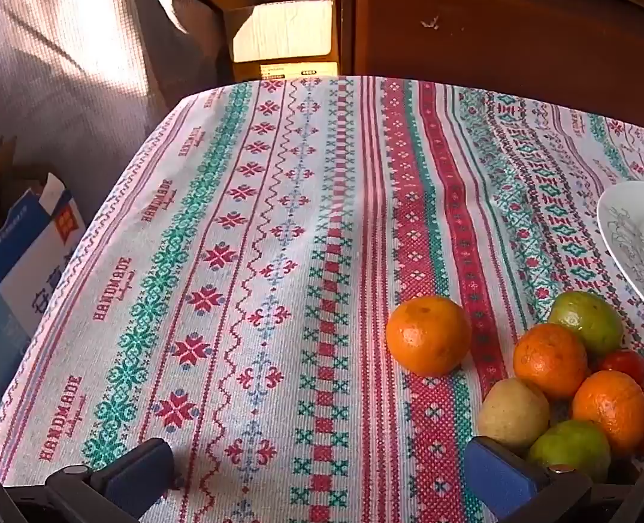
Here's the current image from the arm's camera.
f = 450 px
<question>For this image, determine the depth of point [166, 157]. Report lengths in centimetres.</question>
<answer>Approximately 29.4 cm</answer>
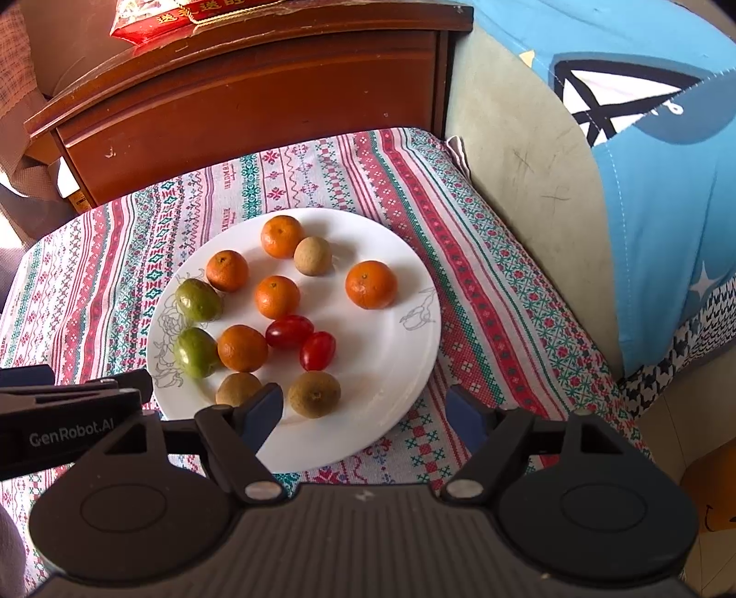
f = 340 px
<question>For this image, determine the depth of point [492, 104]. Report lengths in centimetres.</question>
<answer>Approximately 25.3 cm</answer>
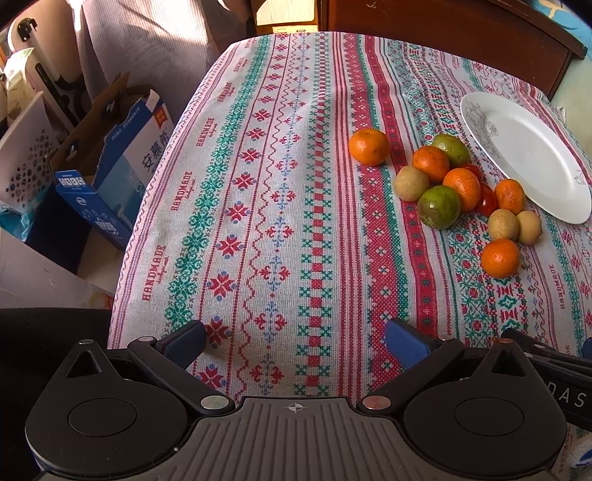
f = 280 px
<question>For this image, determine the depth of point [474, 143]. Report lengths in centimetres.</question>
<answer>Approximately 22.6 cm</answer>
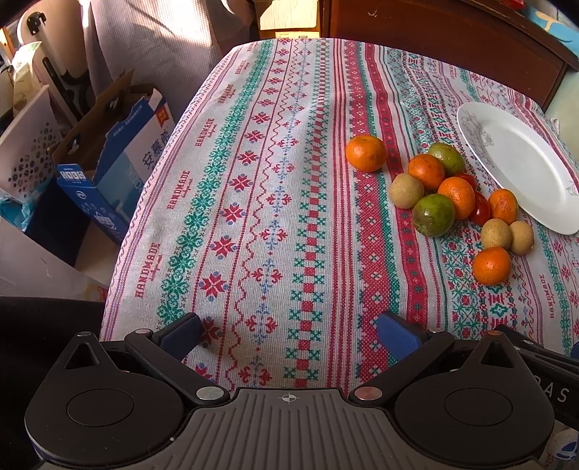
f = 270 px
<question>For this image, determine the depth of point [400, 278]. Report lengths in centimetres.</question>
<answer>Approximately 16.1 cm</answer>
